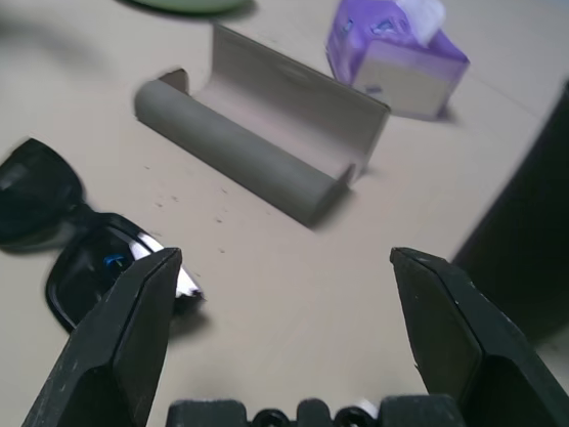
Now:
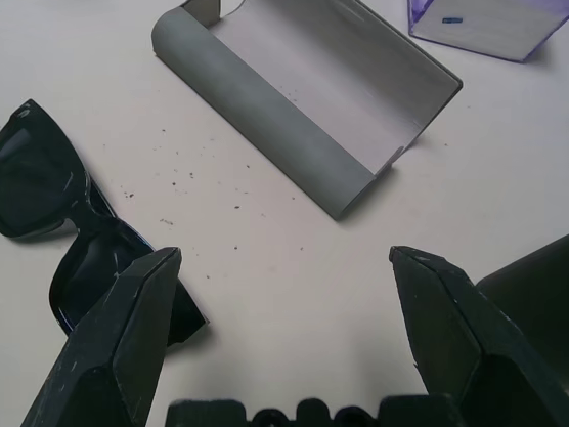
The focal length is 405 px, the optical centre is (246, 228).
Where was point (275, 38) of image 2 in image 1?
[234, 104]
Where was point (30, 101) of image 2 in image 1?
[30, 140]
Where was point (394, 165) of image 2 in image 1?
[350, 188]
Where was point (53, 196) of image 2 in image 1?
[48, 205]
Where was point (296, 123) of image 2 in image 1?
[261, 148]
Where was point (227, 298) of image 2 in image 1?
[217, 291]
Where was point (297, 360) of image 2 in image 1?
[293, 342]
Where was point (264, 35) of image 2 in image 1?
[225, 102]
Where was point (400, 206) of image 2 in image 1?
[362, 216]
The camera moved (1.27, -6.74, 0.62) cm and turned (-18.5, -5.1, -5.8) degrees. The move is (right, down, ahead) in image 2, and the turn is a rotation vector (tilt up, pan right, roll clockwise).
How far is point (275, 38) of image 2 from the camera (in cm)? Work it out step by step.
Same point in image 1: (234, 104)
Lens distortion: small
With the camera's turn undone = (234, 104) rotated by (18.5, 5.1, 5.8) degrees = (294, -60)
Parallax in y = -60 - 38 = -98 px
Pixels from centre = -60 - 228 = -288 px
Depth = (focal length × move down - pixels from centre × move ahead) / parallax = (405 × (-6.74) - (-288) × 0.62) / (-98) = (-2729.7 - (-178.56)) / (-98) = -2551.14 / (-98) = 26.0 cm
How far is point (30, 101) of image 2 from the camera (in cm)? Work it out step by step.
Same point in image 1: (30, 140)
Lens distortion: small
With the camera's turn undone = (30, 140) rotated by (18.5, 5.1, 5.8) degrees = (66, -28)
Parallax in y = -28 - 101 = -129 px
Pixels from centre = -28 - 228 = -256 px
Depth = (focal length × move down - pixels from centre × move ahead) / parallax = (405 × (-6.74) - (-256) × 0.62) / (-129) = (-2729.7 - (-158.72)) / (-129) = -2570.98 / (-129) = 19.9 cm
